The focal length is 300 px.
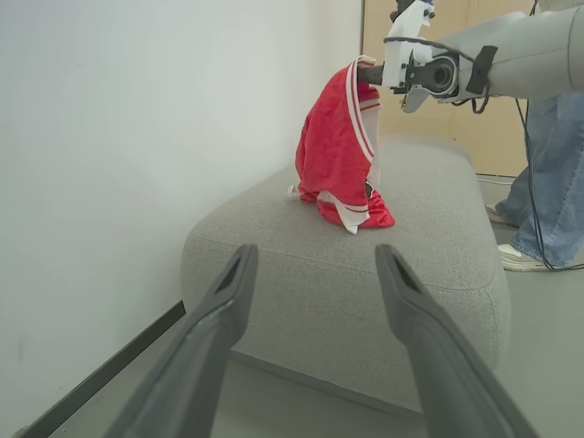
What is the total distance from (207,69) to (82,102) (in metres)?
0.337

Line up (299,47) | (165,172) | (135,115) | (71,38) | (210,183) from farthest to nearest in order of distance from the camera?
(299,47)
(210,183)
(165,172)
(135,115)
(71,38)

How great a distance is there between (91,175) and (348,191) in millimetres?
500

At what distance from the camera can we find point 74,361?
628mm

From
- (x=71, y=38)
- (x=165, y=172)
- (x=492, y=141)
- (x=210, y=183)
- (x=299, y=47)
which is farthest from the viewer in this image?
(x=492, y=141)

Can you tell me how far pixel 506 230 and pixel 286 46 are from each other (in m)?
1.153

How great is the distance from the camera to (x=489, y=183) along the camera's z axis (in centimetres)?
178.7

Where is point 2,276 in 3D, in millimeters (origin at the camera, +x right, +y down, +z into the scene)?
(-474, 94, 506)

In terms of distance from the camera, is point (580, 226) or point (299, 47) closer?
point (580, 226)

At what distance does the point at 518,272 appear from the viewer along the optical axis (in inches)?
37.13

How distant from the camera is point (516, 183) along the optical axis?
1.098 meters

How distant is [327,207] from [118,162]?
0.452m

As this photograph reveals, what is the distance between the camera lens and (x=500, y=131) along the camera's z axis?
1.806 meters

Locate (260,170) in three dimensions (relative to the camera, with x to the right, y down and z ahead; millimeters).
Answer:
(-110, -177, 1098)

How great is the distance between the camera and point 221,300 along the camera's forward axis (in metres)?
0.081

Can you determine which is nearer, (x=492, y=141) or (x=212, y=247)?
(x=212, y=247)

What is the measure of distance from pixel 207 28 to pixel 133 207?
19.14 inches

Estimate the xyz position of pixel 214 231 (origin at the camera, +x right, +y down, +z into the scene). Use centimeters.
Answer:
(-14.2, 2.4, 56.6)

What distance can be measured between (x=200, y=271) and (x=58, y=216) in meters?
0.273

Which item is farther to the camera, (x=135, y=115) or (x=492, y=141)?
(x=492, y=141)

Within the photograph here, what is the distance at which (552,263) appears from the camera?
904mm

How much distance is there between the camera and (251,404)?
0.615 m

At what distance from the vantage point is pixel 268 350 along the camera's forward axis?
54.6 centimetres
